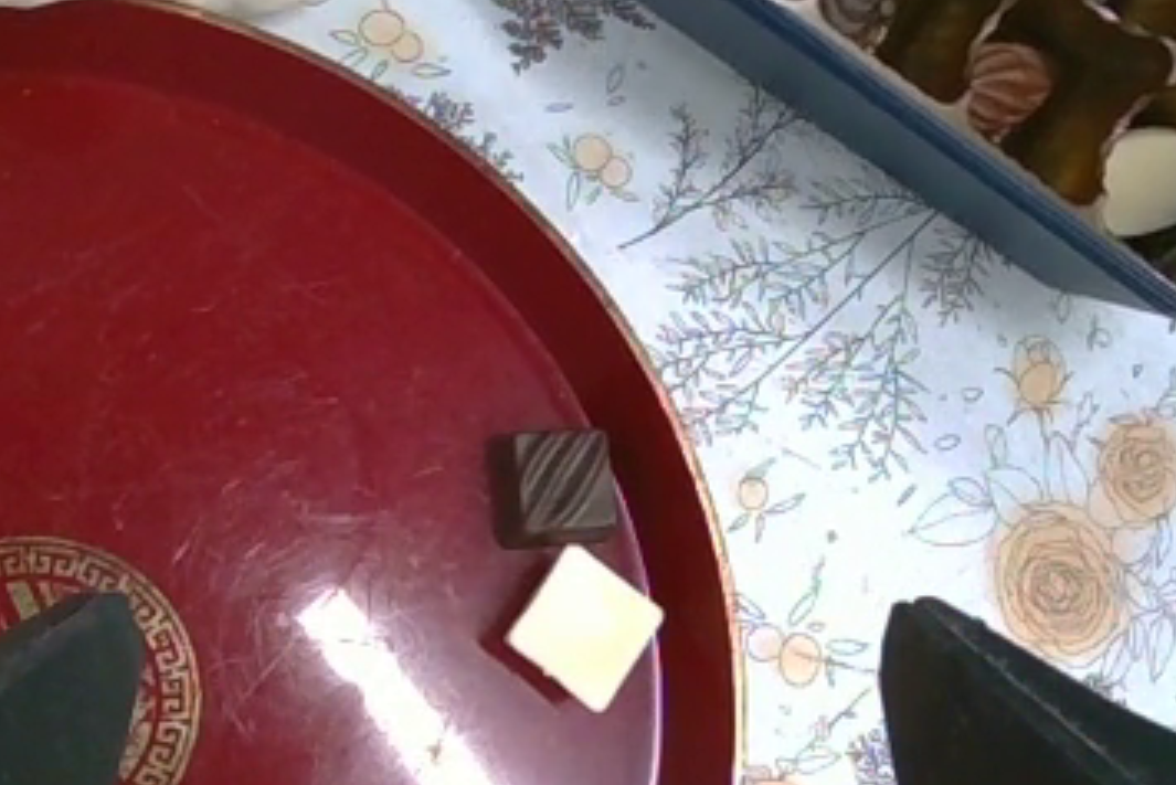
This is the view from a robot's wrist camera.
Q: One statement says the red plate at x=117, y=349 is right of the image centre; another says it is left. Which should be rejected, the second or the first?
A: the first
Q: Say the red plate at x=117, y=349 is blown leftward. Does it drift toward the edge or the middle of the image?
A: the edge
